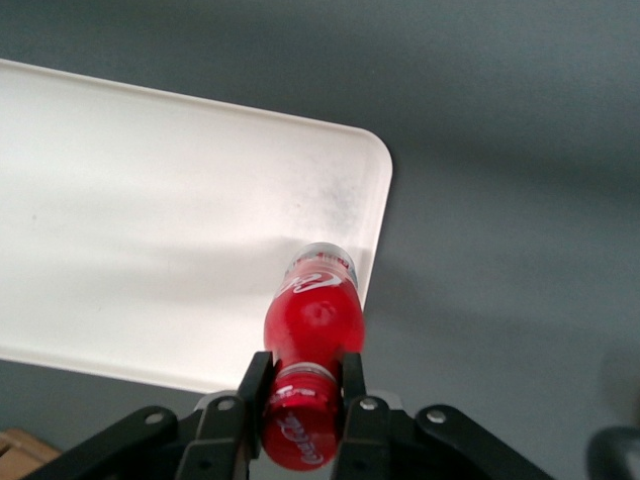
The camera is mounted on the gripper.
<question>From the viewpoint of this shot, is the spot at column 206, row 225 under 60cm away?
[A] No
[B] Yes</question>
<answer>[B]</answer>
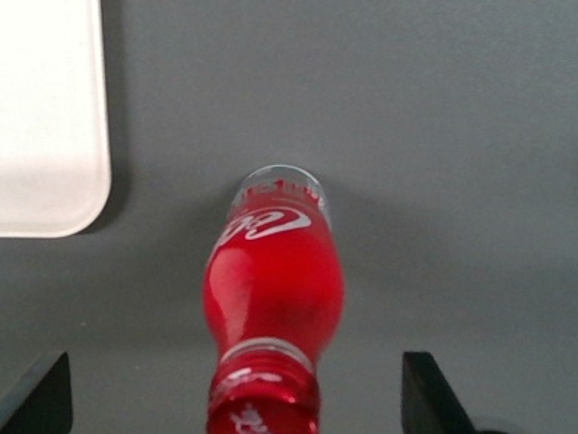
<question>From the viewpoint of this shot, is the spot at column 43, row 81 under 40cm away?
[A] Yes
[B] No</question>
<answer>[A]</answer>
